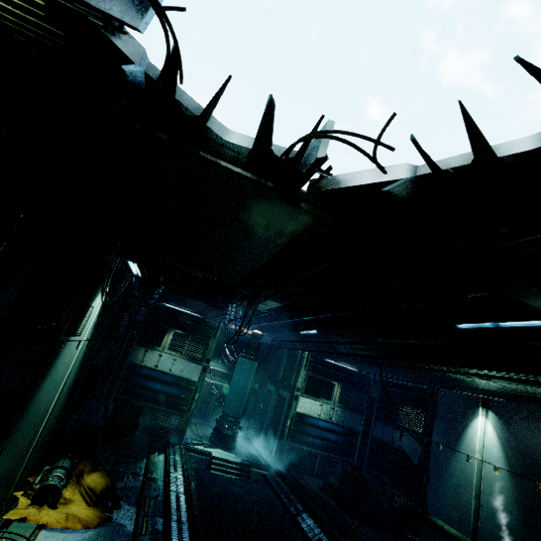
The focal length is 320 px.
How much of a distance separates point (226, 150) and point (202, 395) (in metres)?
14.6

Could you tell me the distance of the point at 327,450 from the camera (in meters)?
12.8

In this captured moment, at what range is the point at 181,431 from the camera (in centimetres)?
1128

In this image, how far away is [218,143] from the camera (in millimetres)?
2367

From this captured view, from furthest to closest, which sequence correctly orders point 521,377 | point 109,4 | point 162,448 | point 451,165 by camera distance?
1. point 162,448
2. point 521,377
3. point 451,165
4. point 109,4

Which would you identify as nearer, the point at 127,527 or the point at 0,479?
the point at 0,479

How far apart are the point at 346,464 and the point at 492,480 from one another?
5779mm

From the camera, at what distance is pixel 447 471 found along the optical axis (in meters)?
9.51

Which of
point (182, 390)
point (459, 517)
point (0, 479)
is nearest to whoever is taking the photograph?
point (0, 479)

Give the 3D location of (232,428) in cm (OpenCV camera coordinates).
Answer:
(-154, 628, 1280)

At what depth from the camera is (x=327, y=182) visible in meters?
2.27

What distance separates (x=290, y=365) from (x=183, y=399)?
476 centimetres

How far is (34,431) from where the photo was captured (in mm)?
5282

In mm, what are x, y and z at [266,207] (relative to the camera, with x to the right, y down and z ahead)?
(-41, -514, 2566)

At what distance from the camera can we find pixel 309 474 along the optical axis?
40.5 feet

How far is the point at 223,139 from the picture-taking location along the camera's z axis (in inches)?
90.7

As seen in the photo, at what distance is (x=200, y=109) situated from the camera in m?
2.18

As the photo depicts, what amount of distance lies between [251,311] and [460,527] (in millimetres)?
8021

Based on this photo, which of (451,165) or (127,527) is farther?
(127,527)

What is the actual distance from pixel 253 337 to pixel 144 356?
4.57 m

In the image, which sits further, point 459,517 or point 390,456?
point 390,456

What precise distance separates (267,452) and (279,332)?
4.79 meters

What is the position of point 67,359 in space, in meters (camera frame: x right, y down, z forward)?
(-3.54, 1.54, 5.54)
